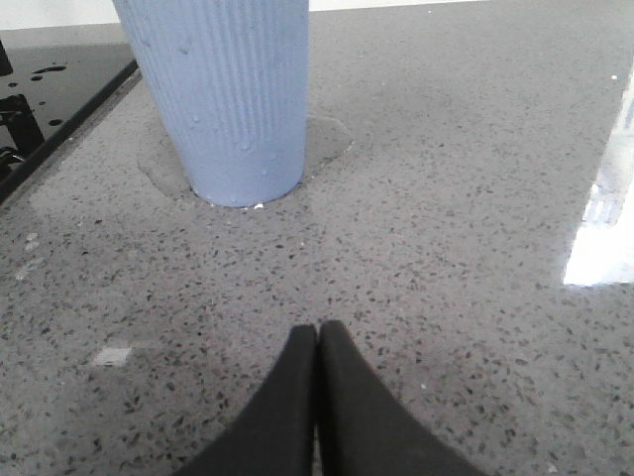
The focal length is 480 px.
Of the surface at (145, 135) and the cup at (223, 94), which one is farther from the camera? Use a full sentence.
Between the cup at (223, 94) and the surface at (145, 135), the greater distance from the camera belongs to the surface at (145, 135).

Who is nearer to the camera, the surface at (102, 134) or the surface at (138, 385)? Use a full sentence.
Of the surface at (138, 385) and the surface at (102, 134), the one nearer the lens is the surface at (138, 385).

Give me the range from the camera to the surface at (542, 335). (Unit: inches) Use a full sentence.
In this image, the depth of the surface at (542, 335) is roughly 6.2 inches.

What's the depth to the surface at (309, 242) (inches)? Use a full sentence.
The range from the camera to the surface at (309, 242) is 7.9 inches.

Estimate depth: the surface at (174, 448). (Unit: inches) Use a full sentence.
The z-distance from the camera to the surface at (174, 448) is 5.3 inches.

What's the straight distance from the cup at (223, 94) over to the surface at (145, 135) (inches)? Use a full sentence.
The direct distance between the cup at (223, 94) and the surface at (145, 135) works out to 5.2 inches.

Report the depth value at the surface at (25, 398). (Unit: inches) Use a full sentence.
The surface at (25, 398) sits 5.9 inches from the camera.

